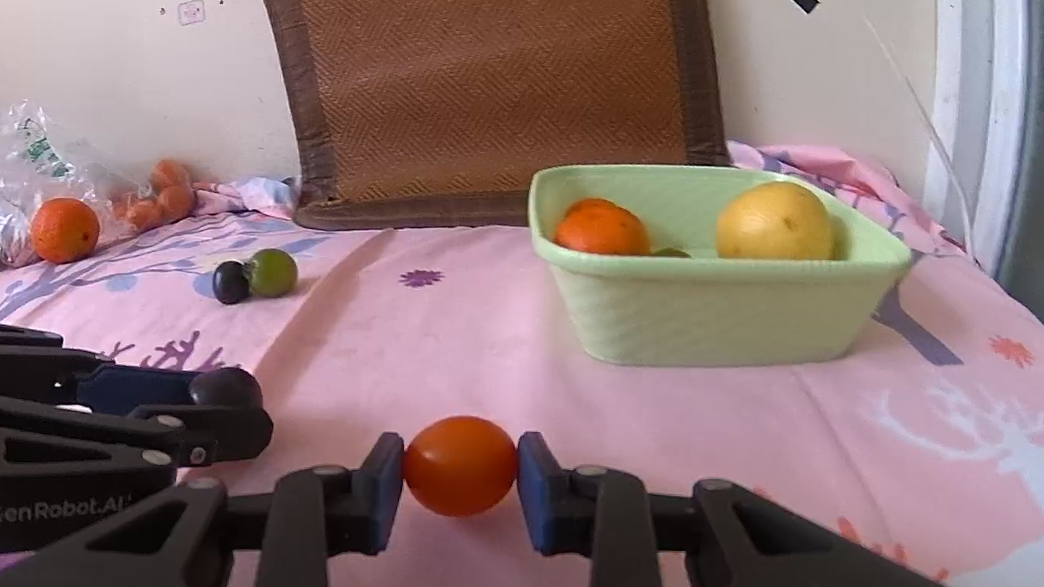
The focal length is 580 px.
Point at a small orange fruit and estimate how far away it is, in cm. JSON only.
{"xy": [461, 465], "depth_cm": 12.9}
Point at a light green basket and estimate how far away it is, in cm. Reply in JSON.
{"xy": [725, 318], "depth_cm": 20.4}
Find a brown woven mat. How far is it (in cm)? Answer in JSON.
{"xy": [494, 41], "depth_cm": 44.3}
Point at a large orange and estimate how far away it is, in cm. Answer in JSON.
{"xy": [64, 229], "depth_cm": 42.2}
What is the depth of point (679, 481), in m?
0.17
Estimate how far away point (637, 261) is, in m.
0.19
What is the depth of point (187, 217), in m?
0.55
